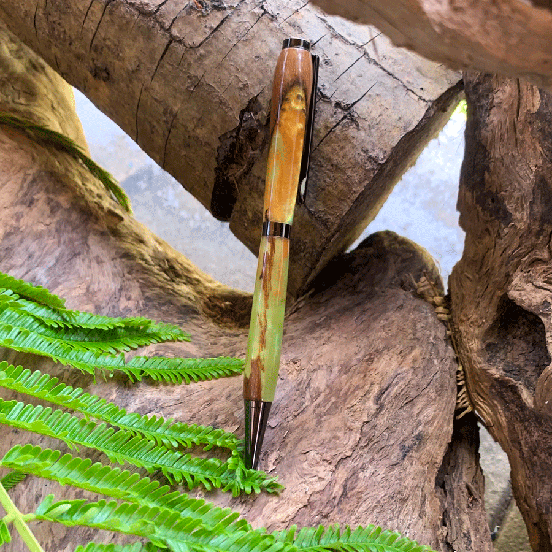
What's the biggest dimension of the black pen nib cone? Answer in centimeters. Round it.
=> 2 cm.
The length of the pen is what? Answer in centimeters. Round it.
=> 13 cm.
What is the real-world size of the pen clip @ 308,135 at its longest? Answer in centimeters. Round it.
=> 5 cm.
